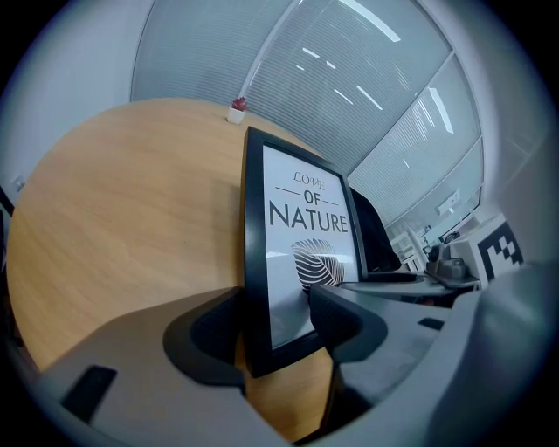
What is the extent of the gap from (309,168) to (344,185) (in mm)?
50

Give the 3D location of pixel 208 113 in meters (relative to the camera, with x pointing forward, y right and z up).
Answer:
(0.332, -0.233, 0.364)

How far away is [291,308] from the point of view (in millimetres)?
94

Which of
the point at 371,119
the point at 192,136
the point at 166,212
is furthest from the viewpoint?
the point at 371,119

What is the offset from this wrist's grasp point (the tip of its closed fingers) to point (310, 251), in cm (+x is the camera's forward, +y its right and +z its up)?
(0.2, 2.0, 2.9)

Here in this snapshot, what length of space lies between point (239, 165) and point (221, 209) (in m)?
0.11

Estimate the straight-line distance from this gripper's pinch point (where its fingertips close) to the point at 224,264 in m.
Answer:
0.06

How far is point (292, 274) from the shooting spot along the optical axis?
101 millimetres

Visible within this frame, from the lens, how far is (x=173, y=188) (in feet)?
0.42

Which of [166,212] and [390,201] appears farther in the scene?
[390,201]

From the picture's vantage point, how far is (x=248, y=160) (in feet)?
0.34

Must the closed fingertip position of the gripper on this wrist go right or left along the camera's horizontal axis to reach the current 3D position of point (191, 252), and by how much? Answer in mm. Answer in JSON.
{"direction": "left", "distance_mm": 85}

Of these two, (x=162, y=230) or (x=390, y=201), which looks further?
(x=390, y=201)

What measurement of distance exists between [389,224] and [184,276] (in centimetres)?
224.1

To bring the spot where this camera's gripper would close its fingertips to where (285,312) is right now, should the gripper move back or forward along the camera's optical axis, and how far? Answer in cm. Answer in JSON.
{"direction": "back", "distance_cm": 1.9}

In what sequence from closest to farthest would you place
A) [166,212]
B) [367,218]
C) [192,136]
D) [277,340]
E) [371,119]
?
[277,340] < [166,212] < [192,136] < [367,218] < [371,119]

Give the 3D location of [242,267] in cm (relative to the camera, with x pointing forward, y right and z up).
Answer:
(8.8, -2.5, -3.1)

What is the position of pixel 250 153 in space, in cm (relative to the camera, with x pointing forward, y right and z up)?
(10.7, -2.5, 6.2)

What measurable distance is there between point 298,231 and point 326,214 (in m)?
0.04

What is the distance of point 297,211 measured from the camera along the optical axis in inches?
4.52

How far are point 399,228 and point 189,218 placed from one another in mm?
2240

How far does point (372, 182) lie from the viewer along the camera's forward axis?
45.13 inches

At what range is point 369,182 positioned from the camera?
45.39 inches

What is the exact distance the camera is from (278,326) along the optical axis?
8.5 cm

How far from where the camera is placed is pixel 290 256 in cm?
10.4

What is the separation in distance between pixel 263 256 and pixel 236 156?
22.0cm

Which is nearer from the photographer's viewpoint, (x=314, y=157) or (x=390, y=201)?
(x=314, y=157)
